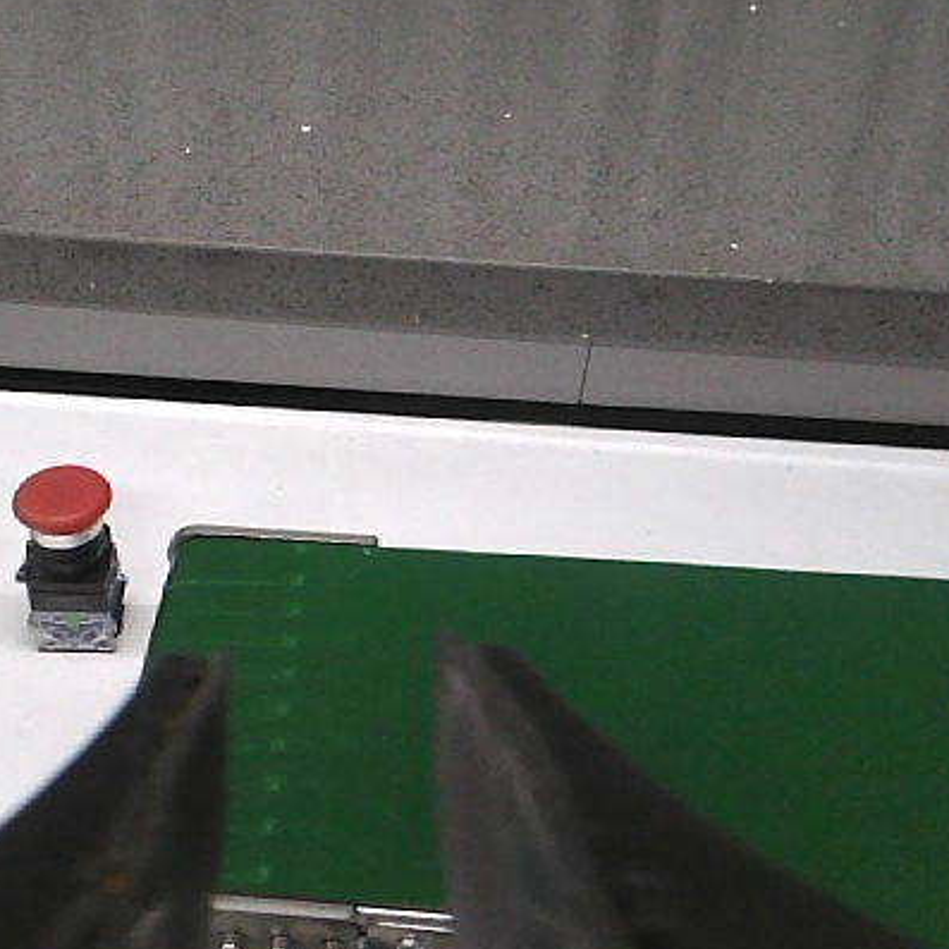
> Quick check: width of the red button? Use cm. Format: JSON
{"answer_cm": 3.7}
> How far is the red button from me, looking through this camera? Use cm. Format: JSON
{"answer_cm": 46.7}
